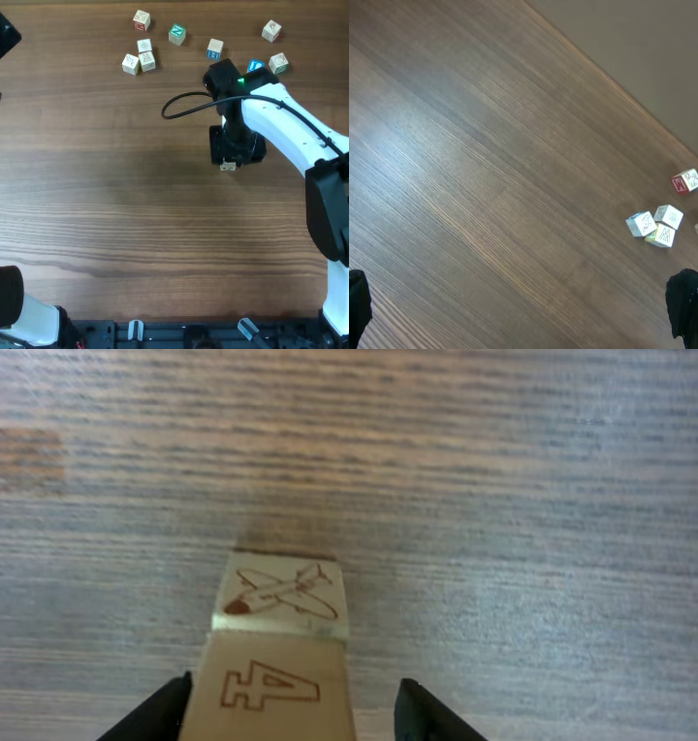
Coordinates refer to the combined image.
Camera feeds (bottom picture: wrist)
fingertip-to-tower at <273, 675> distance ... 21mm
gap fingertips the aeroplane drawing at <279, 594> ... 24mm
